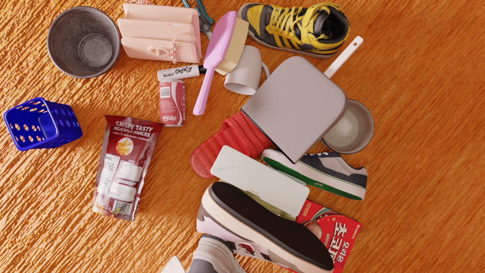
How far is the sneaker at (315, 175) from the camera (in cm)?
74.1
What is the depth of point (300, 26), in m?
0.672
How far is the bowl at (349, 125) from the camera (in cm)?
74.9
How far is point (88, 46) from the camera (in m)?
0.692
